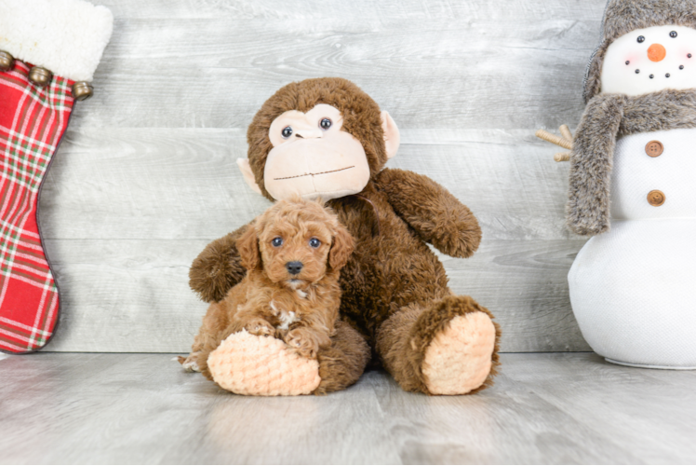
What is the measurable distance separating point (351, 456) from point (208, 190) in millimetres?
768

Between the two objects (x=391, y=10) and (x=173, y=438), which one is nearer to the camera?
(x=173, y=438)

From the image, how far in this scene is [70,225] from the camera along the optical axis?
46.4 inches

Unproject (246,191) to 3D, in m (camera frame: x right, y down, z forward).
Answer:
(-0.23, -0.09, 1.17)

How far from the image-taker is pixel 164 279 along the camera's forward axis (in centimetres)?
118

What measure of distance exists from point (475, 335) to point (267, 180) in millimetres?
442

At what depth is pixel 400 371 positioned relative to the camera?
80cm

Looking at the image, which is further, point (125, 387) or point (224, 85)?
point (224, 85)

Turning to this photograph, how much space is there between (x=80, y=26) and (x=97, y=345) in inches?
27.2

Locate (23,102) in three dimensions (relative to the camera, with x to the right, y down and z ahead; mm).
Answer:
(-691, -279, 1115)

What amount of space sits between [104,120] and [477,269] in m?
0.91

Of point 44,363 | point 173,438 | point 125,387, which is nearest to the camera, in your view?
point 173,438

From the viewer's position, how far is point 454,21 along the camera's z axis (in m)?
1.20

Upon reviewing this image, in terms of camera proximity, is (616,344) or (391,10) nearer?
(616,344)

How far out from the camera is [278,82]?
3.91 ft

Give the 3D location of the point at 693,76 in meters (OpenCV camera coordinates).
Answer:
(0.62, -0.28, 0.94)

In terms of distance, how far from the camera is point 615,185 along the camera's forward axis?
38.0 inches

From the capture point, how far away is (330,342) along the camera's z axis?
82 cm

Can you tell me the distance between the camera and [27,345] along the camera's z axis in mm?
1109

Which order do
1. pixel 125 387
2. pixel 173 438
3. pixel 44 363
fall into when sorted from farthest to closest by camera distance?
1. pixel 44 363
2. pixel 125 387
3. pixel 173 438

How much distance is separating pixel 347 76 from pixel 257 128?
33 centimetres

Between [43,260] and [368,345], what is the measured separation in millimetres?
731

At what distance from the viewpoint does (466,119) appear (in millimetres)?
1202
